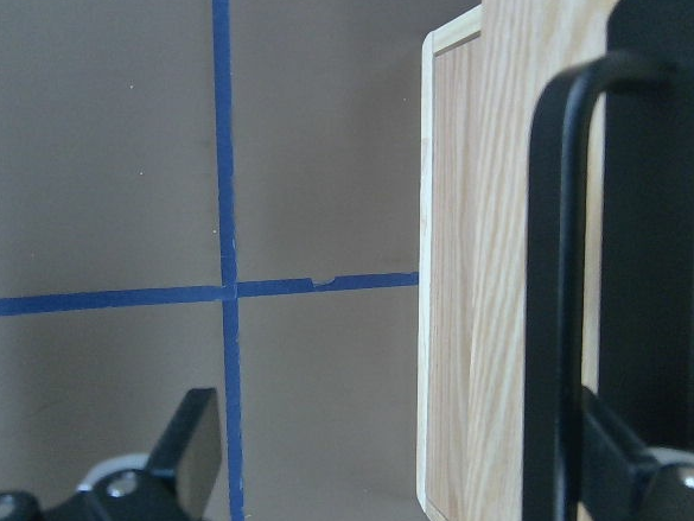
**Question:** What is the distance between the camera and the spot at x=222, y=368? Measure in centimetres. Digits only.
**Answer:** 35.2

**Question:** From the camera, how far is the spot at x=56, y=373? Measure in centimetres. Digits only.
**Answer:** 32.0

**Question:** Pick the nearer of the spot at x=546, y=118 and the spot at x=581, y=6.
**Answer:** spot at x=546, y=118

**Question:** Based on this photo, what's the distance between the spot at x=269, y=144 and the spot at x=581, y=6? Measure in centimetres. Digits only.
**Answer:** 19.5

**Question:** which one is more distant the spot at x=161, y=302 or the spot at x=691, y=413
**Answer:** spot at x=161, y=302

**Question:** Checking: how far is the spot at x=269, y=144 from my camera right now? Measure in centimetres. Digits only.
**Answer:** 34.4

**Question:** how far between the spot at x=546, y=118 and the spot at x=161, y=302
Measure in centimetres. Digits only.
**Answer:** 26.5

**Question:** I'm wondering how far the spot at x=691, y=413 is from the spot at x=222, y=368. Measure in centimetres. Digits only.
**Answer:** 27.6

